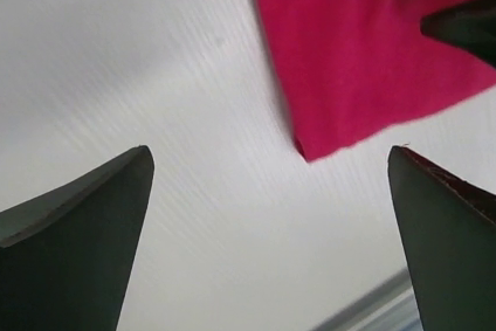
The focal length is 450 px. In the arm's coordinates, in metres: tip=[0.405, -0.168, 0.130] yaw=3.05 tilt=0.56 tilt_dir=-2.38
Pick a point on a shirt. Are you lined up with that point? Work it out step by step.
Shirt: pixel (335, 91)
Going straight down, the gripper lands at: (179, 60)
Error right in the image ≈ 0.092 m
Error up in the image ≈ -0.030 m
Image right, in the arm's axes = (cos(yaw), sin(yaw)) = (cos(3.05), sin(3.05)) = (-0.996, 0.091)
Image up, in the arm's axes = (-sin(yaw), cos(yaw)) = (-0.091, -0.996)
Move = error right * image right + error up * image up = 0.092 * (-0.996, 0.091) + (-0.030) * (-0.091, -0.996) = (-0.089, 0.038) m
Target = tip + move = (0.405, -0.168) + (-0.089, 0.038) = (0.316, -0.130) m
Distance to move = sqrt((-0.089)^2 + 0.038^2) = 0.097 m
Lined up (within 0.02 m)? 0.097 >= 0.02, so no
